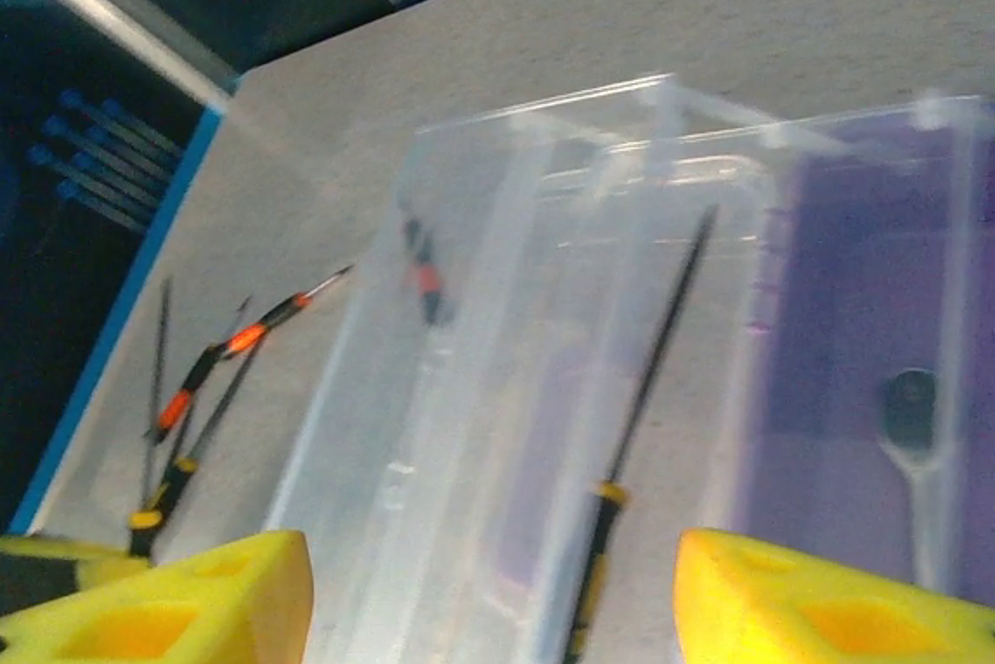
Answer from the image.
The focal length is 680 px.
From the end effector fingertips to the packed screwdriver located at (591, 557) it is 13.7 centimeters.
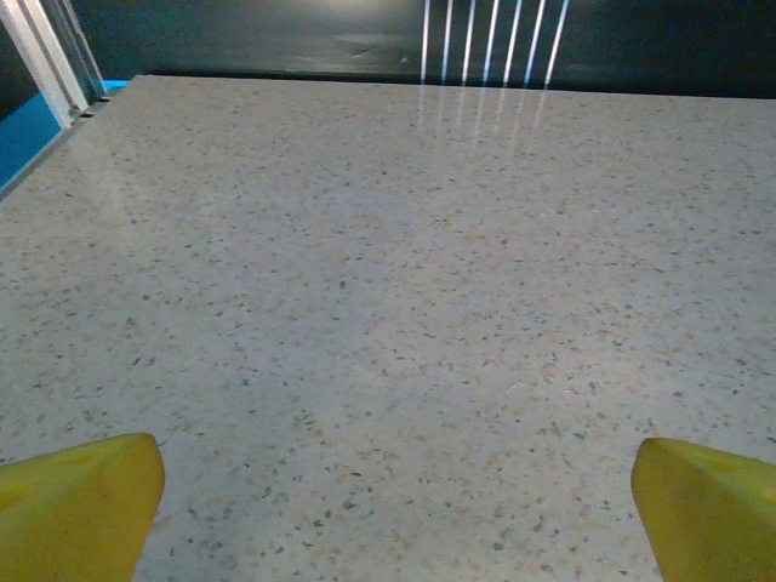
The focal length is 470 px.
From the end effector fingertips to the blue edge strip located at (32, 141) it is 40.4 centimeters.
